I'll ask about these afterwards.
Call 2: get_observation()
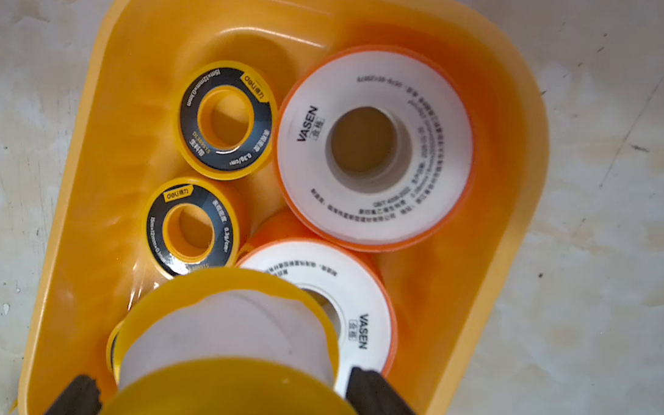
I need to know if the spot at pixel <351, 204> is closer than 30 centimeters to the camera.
yes

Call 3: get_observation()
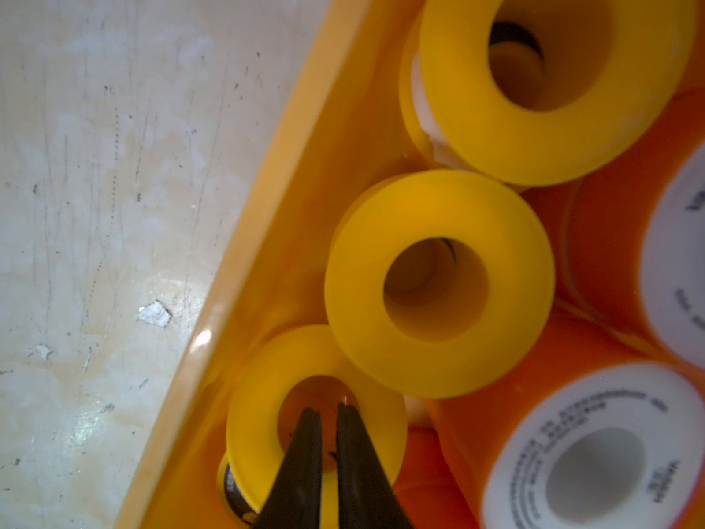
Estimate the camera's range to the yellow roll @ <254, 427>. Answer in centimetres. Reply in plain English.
8.9 centimeters, roughly.

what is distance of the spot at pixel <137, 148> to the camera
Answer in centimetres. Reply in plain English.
Estimated at 10.9 centimeters.

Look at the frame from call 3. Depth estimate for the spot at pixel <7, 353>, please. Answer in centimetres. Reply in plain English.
The camera is 12.4 centimeters from the spot at pixel <7, 353>.

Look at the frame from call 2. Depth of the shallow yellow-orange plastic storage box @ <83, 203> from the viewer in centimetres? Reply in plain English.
About 16.5 centimeters from the camera.

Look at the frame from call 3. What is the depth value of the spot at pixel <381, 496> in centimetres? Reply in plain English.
I'd estimate 6.3 centimeters.

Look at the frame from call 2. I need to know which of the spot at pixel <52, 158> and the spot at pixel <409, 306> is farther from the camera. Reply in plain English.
Looks like the spot at pixel <52, 158>.

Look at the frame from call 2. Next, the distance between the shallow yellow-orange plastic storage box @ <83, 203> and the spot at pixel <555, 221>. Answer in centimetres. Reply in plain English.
About 21.4 centimeters.

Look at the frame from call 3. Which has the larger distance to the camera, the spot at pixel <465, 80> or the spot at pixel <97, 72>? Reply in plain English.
The spot at pixel <97, 72> is more distant.

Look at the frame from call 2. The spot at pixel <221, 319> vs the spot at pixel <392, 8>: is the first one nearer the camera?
yes

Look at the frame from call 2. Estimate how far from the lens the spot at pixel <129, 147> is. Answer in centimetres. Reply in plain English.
18.3 centimeters from the camera.

